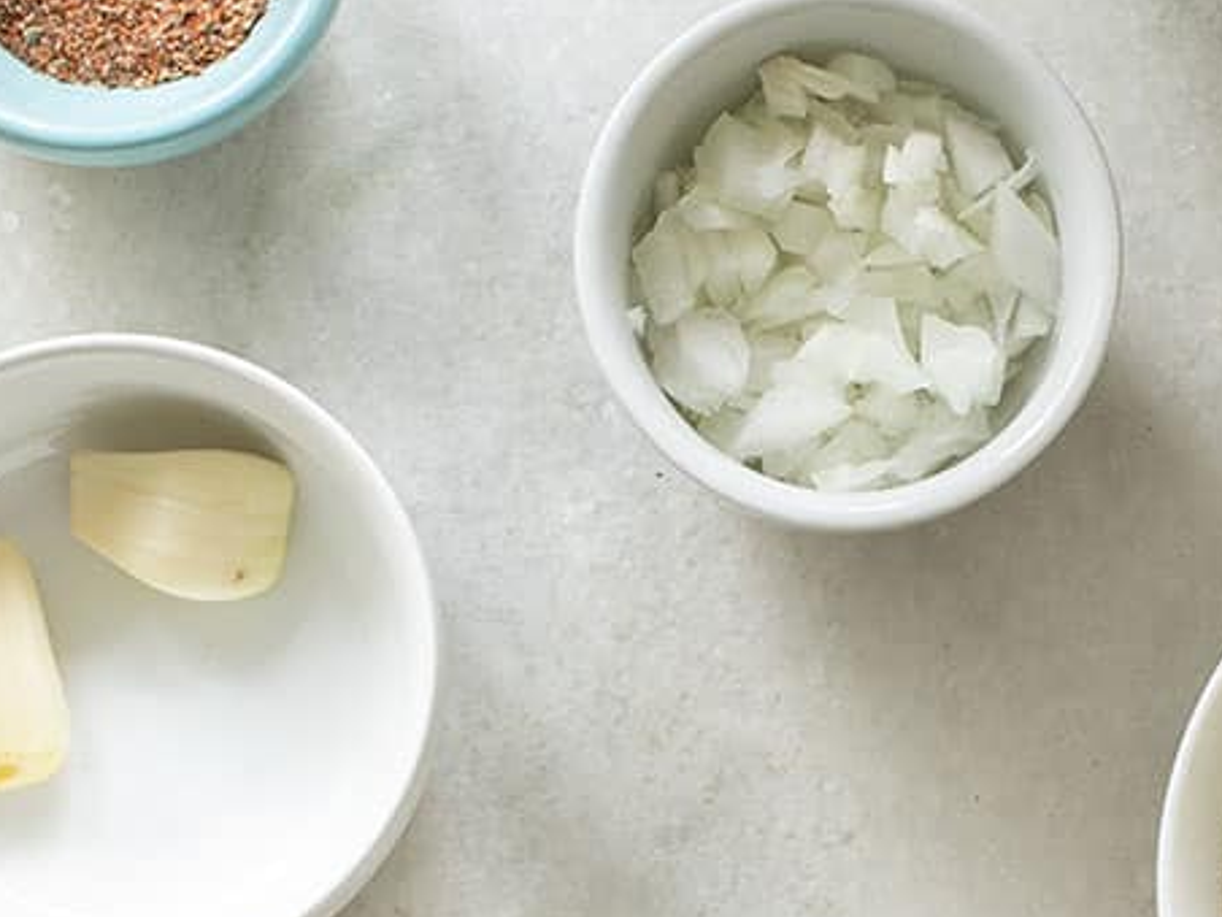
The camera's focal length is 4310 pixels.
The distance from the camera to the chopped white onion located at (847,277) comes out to 59.1 cm.
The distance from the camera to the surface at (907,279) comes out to 59.0 cm.
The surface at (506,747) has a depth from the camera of 61.1 cm.
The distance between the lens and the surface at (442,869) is 61.0 cm.
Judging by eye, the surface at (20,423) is 59.5 cm from the camera.
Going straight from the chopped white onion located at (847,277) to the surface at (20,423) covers 11.6 cm.
